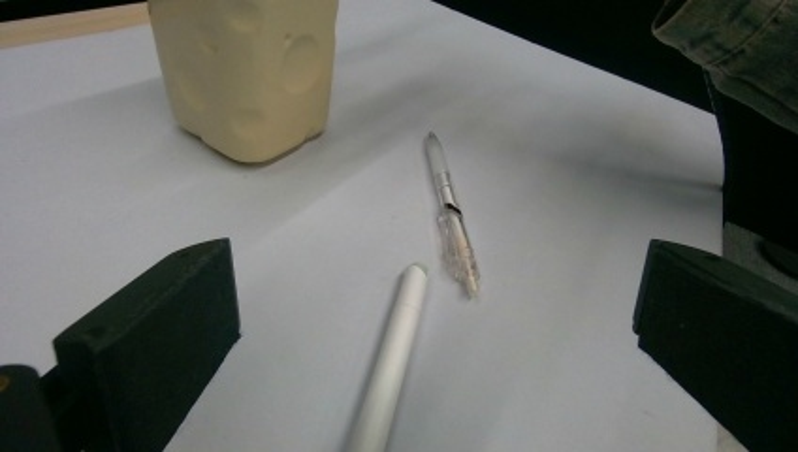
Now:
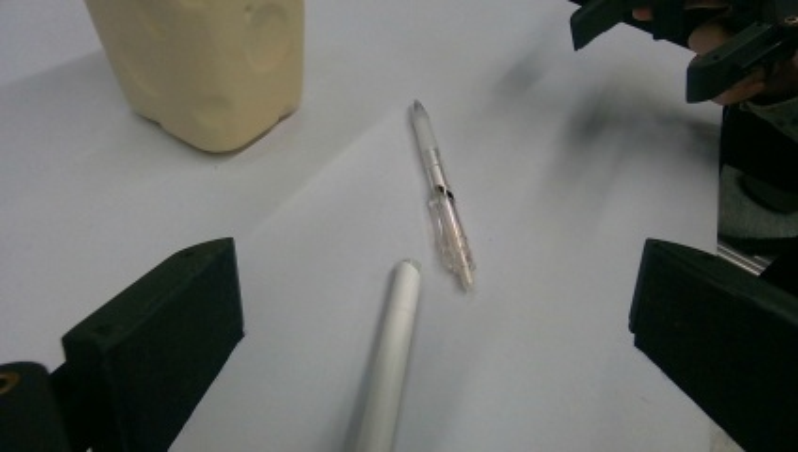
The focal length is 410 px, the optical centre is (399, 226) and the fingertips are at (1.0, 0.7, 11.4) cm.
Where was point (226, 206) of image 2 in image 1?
[249, 211]
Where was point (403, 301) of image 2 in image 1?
[410, 299]
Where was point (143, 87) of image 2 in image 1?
[190, 101]
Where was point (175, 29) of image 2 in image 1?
[226, 47]
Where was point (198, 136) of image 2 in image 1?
[233, 147]
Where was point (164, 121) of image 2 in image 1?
[205, 134]
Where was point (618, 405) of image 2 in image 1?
[622, 408]
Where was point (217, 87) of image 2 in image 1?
[253, 101]
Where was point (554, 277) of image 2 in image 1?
[557, 289]
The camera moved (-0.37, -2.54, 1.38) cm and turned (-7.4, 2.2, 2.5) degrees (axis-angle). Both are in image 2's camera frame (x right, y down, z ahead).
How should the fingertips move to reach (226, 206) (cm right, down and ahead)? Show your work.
Match in image 1: (249, 211)
Lens distortion: small
Without the rotation = (249, 211) rotated by (7.4, -2.2, -2.5) degrees = (227, 164)
Parallax in y = 164 - 206 = -42 px
Pixels from centre = 164 - 226 = -62 px
Depth = (focal length * move down - pixels from centre * move ahead) / parallax = (410 * (-2.54) - (-62) * 1.38) / (-42) = (-1041.4 - (-85.56)) / (-42) = -955.84 / (-42) = 22.8 cm
Right of the camera = (x - centre x) * depth / focal length = (226 - 399) * 22.8 / 410 = -9.6 cm
Down from the camera = (y - centre y) * depth / focal length = (206 - 226) * 22.8 / 410 = -1.1 cm
From the fingertips = (right, down, depth) - fingertips = (-9.6, -1.1, 22.8) - (1.0, 0.7, 11.4) = (-10.6, -1.8, 11.4) cm
Would the fingertips close on that exact spot? no
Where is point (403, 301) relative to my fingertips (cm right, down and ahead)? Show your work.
Match in image 1: (410, 299)
Lens distortion: small
Without the rotation = (410, 299) rotated by (7.4, -2.2, -2.5) degrees = (396, 245)
Parallax in y = 245 - 301 = -56 px
Pixels from centre = 245 - 226 = 19 px
Depth = (focal length * move down - pixels from centre * move ahead) / parallax = (410 * (-2.54) - 19 * 1.38) / (-56) = (-1041.4 - 26.22) / (-56) = -1067.62 / (-56) = 19.1 cm
Right of the camera = (x - centre x) * depth / focal length = (403 - 399) * 19.1 / 410 = 0.2 cm
Down from the camera = (y - centre y) * depth / focal length = (301 - 226) * 19.1 / 410 = 3.5 cm
From the fingertips = (right, down, depth) - fingertips = (0.2, 3.5, 19.1) - (1.0, 0.7, 11.4) = (-0.8, 2.8, 7.7) cm
Would the fingertips close on that exact spot? no
